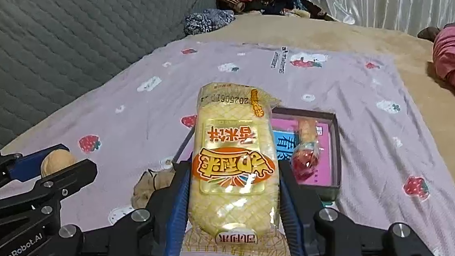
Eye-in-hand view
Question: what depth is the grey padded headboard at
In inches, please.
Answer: 21.1 in

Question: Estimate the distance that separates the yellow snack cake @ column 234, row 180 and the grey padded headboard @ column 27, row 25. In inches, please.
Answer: 31.6 in

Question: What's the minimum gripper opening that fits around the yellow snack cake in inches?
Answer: 1.5 in

